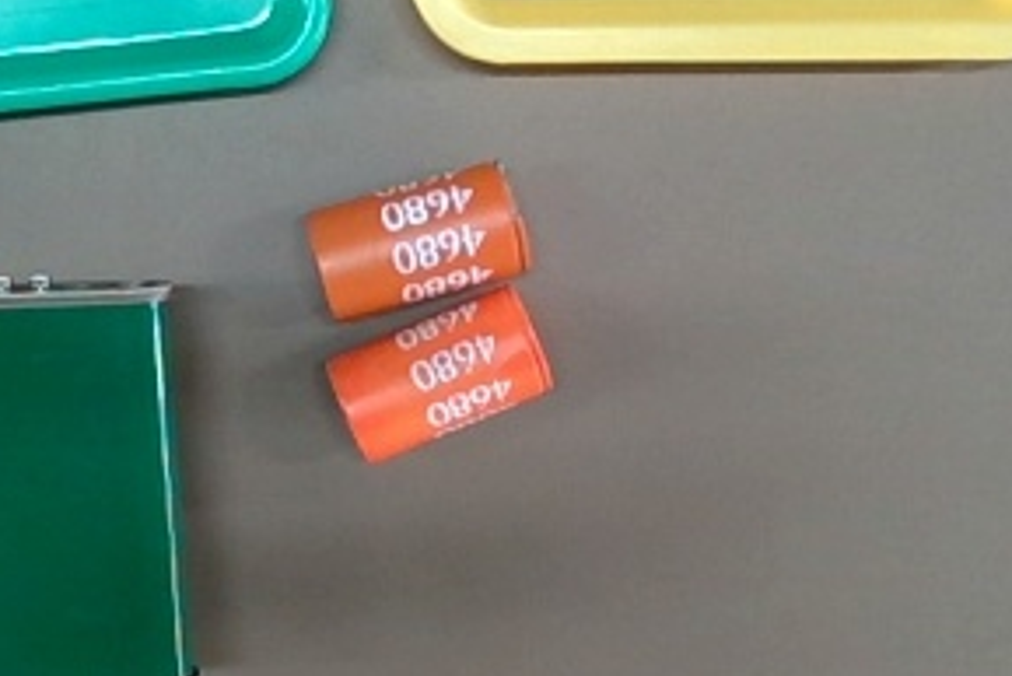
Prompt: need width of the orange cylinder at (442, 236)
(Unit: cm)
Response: 4.4 centimeters.

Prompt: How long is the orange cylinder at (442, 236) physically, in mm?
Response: 79 millimeters.

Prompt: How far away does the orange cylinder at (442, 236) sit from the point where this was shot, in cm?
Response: 51.7 centimeters.

